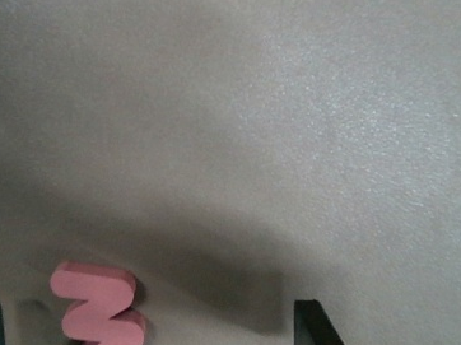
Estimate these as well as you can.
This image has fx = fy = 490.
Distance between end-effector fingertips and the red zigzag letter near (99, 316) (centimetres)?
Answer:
around 2.1 centimetres
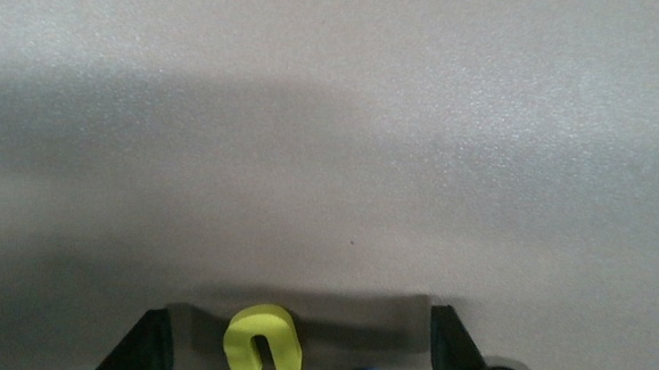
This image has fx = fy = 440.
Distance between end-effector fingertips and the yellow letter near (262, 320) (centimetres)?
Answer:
around 2.3 centimetres
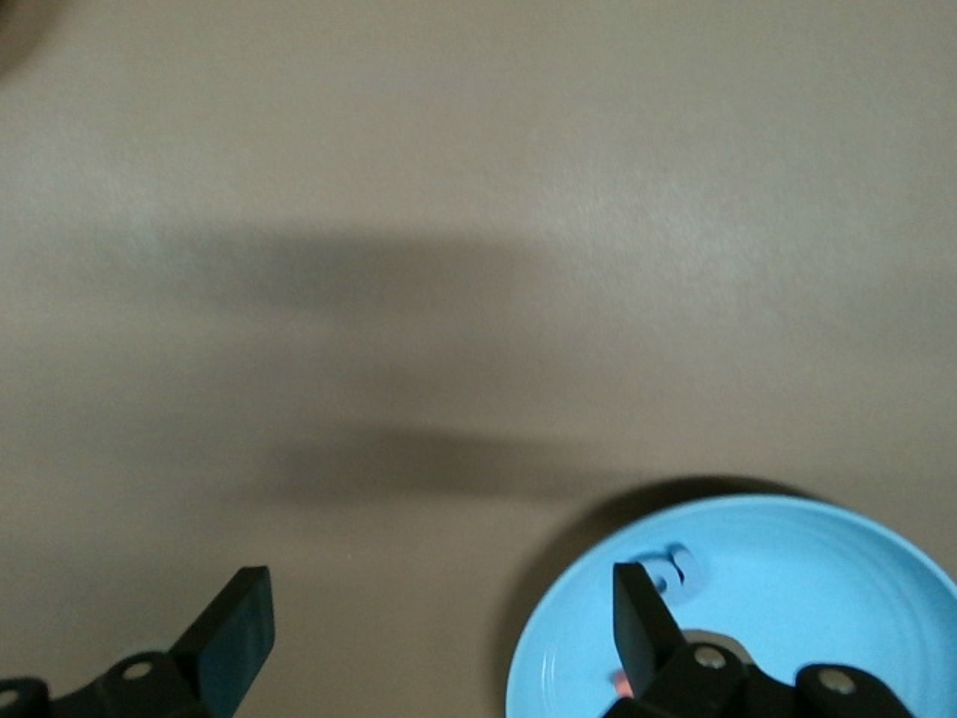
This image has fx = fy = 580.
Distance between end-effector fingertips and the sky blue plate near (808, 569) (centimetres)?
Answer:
around 17.0 centimetres
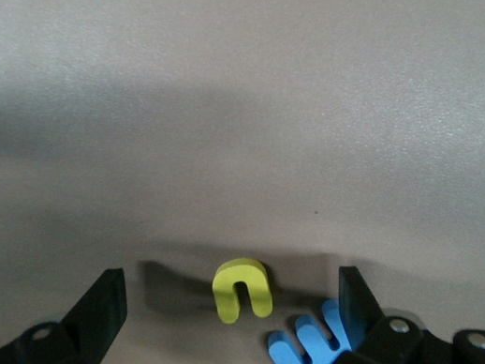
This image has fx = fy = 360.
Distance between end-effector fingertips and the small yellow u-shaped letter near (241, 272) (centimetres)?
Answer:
around 1.4 centimetres
